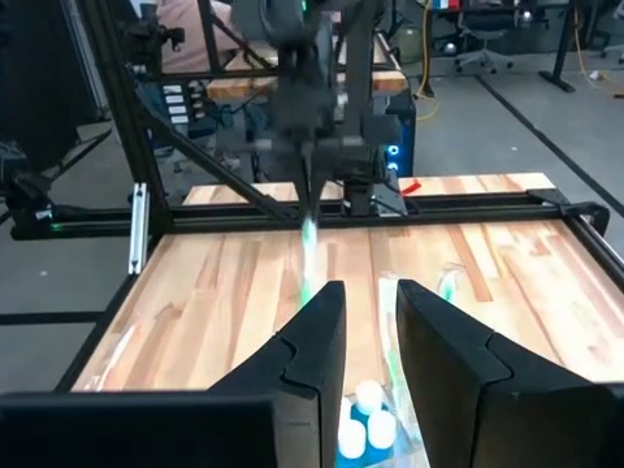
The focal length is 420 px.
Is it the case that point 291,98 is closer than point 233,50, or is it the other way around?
point 291,98

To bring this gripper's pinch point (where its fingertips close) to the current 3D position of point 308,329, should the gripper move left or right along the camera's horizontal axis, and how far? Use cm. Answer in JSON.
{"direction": "left", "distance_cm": 1.8}

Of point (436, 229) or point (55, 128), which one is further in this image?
point (55, 128)

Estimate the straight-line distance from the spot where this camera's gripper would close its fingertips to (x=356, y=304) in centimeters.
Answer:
49.8

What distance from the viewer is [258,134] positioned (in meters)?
0.429

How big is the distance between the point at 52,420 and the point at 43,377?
6.322 ft

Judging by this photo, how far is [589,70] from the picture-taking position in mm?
4412

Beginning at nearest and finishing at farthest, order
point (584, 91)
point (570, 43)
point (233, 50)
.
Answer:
point (233, 50) → point (584, 91) → point (570, 43)

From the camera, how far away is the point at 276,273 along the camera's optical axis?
0.669m

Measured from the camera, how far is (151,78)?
175.8 cm

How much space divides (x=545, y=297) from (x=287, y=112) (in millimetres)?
444

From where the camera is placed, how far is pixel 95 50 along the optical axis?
0.611 meters

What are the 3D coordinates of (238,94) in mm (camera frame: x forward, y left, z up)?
(1675, 285, 550)

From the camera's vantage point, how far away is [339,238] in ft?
2.419

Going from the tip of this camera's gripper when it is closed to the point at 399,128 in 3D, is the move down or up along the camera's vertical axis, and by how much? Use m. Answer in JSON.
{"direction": "up", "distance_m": 0.120}

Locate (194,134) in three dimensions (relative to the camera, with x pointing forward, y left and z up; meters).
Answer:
(1.880, 0.511, 0.437)

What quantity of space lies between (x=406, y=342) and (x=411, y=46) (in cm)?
500.5

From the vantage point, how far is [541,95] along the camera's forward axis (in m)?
3.870

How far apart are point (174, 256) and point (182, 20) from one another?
1.474 metres

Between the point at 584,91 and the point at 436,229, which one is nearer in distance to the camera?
the point at 436,229

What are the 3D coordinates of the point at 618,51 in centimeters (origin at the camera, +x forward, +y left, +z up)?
(459.8, -355.0, 211.6)

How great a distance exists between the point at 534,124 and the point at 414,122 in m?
1.563

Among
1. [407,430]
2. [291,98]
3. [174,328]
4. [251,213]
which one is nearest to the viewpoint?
[291,98]

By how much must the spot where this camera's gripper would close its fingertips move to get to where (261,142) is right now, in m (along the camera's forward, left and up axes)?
(0.320, 0.067, 0.110)

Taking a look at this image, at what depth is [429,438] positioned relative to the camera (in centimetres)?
8.2

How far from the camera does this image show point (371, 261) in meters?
0.674

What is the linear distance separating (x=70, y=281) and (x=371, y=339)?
6.510ft
